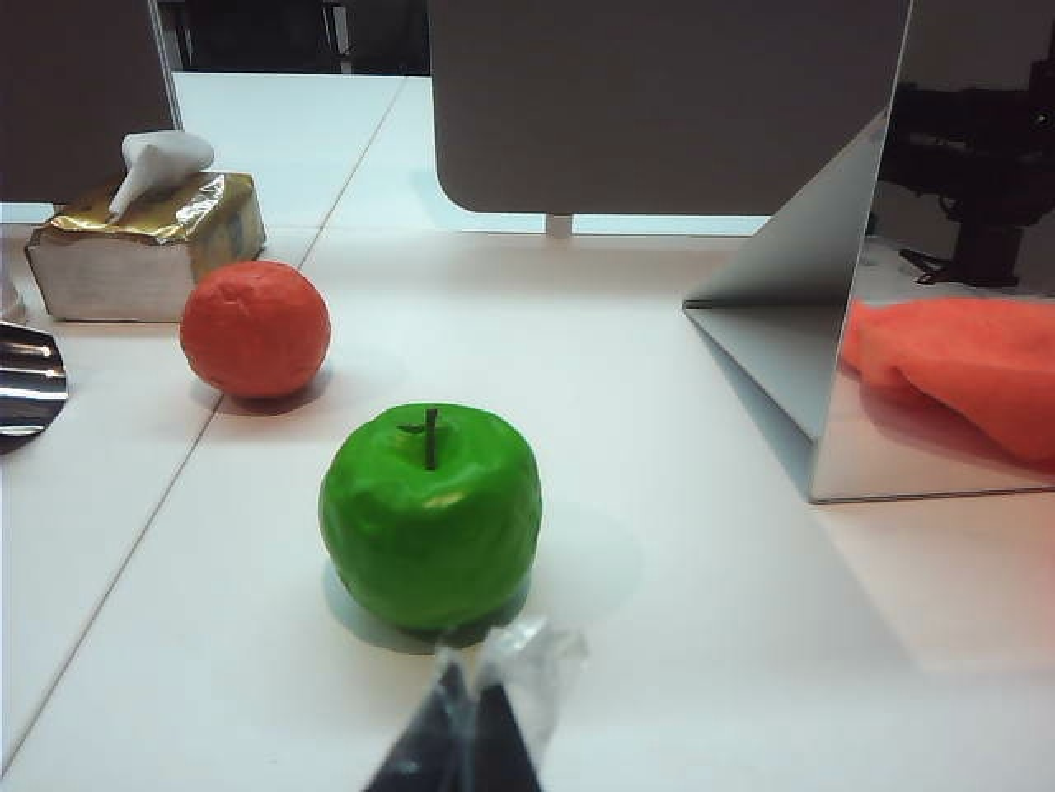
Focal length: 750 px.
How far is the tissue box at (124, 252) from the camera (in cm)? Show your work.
True size ≈ 15.6 cm
Edges: (31, 261), (264, 239)
Size in pixels = √((264 − 31)² + (261 − 239)²) = 234 px
Distance = focal length × true size ÷ size in pixels = 750 × 15.6 ÷ 234 = 50.0 cm
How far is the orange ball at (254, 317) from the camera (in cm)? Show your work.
True size ≈ 6.9 cm
Edges: (254, 261), (254, 396)
Size in pixels = 396 − 261 = 135 px
Distance = focal length × true size ÷ size in pixels = 750 × 6.9 ÷ 135 = 38.3 cm
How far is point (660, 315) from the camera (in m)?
0.52
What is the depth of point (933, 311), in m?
0.31
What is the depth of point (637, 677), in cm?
26.5
